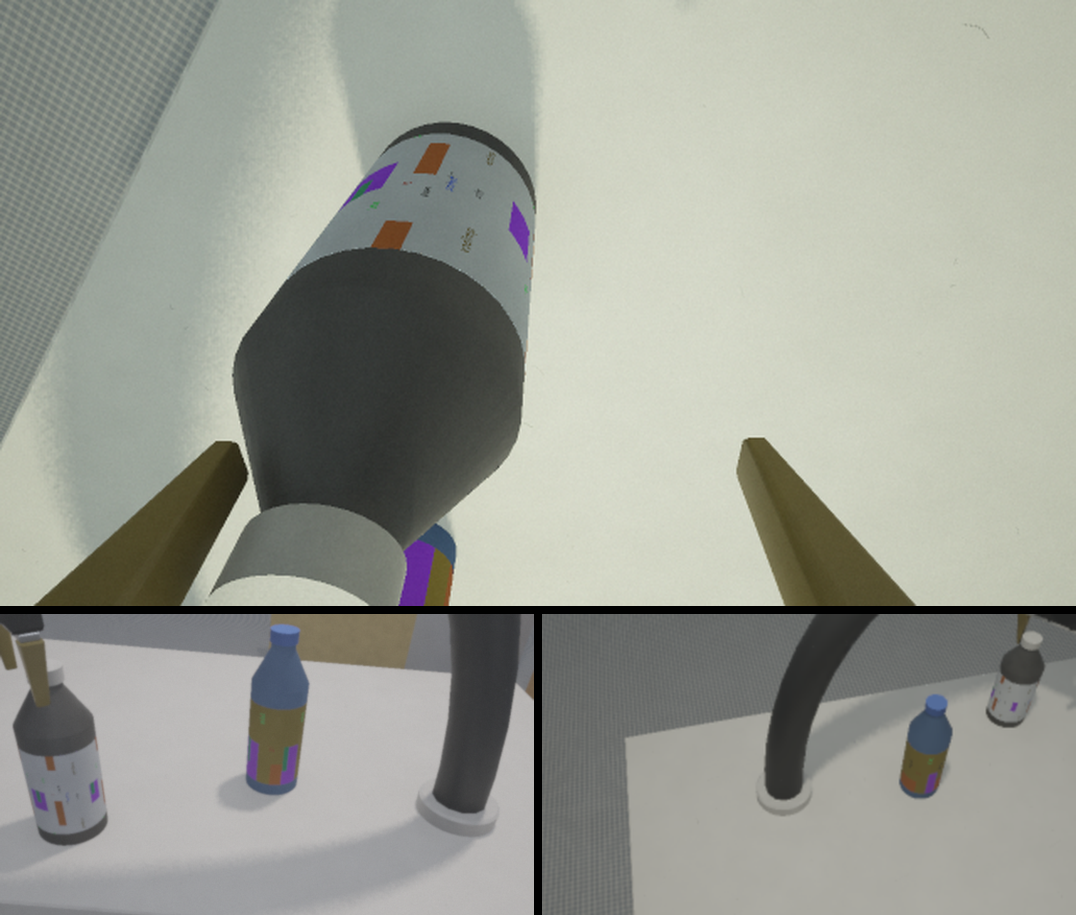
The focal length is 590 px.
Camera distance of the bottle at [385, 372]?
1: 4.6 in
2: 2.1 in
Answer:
1: 4.6 in
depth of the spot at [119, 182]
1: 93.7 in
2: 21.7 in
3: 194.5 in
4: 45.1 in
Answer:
4: 45.1 in
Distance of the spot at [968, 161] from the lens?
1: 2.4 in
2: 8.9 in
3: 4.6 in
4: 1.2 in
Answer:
2: 8.9 in
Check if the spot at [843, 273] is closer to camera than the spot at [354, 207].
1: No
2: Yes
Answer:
1: No
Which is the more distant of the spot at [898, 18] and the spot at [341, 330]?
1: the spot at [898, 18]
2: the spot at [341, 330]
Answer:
1: the spot at [898, 18]
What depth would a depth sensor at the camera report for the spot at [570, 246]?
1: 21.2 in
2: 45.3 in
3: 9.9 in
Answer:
3: 9.9 in
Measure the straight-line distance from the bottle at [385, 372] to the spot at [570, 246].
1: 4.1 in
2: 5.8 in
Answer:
2: 5.8 in
